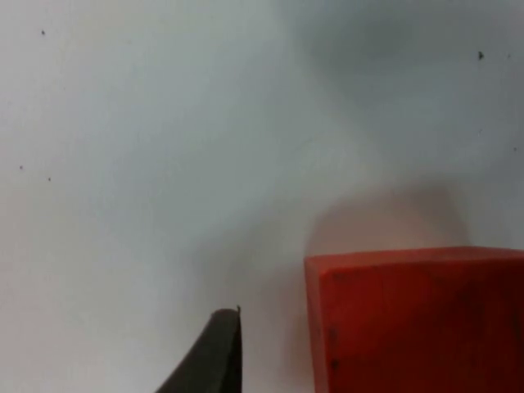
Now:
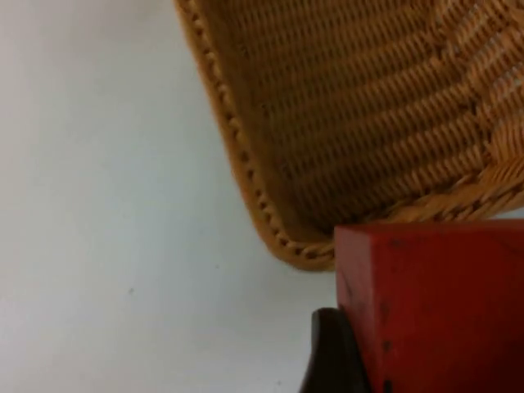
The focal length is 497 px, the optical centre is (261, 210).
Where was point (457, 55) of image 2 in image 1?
out of view
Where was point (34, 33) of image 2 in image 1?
out of view
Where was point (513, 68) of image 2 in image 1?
out of view
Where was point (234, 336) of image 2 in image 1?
out of view
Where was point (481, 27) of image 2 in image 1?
out of view
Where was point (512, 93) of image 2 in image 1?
out of view
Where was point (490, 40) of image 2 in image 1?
out of view
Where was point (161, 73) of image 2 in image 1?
out of view
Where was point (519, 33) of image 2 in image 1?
out of view
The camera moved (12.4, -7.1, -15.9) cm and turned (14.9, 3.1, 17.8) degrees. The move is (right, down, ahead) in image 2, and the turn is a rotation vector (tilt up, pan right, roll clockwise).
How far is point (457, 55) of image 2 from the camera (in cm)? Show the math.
Same point in image 1: out of view, so can't triangulate
Depth by eye ≈ 33.9 cm
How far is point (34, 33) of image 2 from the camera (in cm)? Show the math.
Same point in image 1: out of view, so can't triangulate
Depth by eye ≈ 37.9 cm
